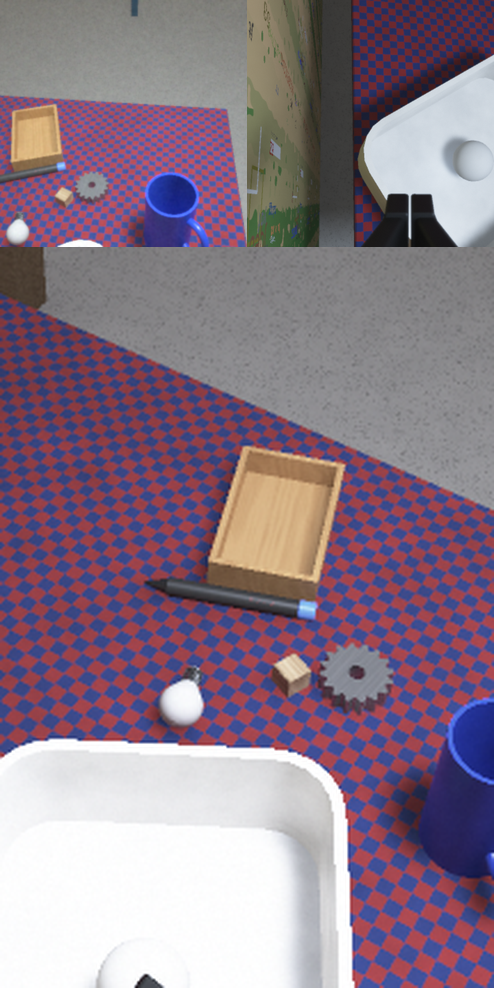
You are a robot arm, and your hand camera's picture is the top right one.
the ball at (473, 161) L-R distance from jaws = right: 8 centimeters
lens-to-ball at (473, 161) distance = 41 centimeters
